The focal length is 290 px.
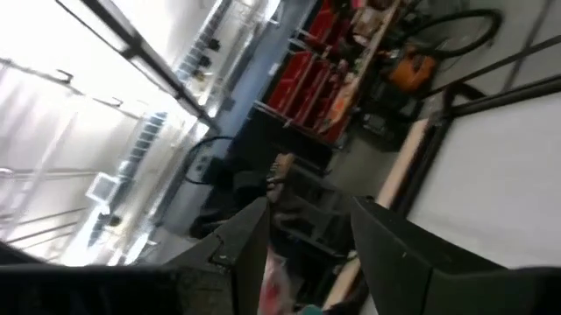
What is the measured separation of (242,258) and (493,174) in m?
0.546

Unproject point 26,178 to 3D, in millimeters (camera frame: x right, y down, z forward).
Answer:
(-2429, 188, 2675)

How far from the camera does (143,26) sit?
297.1 centimetres

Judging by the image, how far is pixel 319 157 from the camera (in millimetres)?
4388

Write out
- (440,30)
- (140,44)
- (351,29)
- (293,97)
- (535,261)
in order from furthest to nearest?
(293,97)
(351,29)
(440,30)
(140,44)
(535,261)

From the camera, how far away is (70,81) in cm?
257.9

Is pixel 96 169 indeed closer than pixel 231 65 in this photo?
Yes

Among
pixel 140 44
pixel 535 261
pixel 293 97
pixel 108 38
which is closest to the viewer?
pixel 535 261

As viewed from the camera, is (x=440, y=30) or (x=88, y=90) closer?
(x=88, y=90)

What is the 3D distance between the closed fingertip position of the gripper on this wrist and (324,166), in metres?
4.324

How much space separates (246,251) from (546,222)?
45.3cm

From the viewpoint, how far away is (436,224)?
21.23 inches

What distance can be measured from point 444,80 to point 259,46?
9.383 ft

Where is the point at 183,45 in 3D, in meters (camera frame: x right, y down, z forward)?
(-1.279, -1.486, 3.690)

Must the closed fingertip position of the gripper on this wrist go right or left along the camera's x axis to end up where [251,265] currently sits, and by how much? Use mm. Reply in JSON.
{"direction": "left", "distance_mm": 18}

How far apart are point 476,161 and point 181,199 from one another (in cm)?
463.9

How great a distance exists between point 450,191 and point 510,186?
12.6 centimetres

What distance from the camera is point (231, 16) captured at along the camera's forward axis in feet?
13.942

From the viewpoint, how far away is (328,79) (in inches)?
159.75

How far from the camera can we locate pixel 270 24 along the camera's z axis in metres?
4.512

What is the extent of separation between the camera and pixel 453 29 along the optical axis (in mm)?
2941

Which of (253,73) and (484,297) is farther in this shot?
(253,73)

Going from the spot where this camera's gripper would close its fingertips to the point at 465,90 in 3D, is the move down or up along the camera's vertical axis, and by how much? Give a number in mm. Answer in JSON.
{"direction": "up", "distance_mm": 180}

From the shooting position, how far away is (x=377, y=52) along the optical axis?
9.802 feet

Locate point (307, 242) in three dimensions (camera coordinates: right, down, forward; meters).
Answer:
(0.245, 0.792, 2.680)

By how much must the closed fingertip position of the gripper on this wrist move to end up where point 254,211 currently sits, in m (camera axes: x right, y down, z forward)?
(-0.019, -0.002, -0.020)

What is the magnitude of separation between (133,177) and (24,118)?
1.661 m
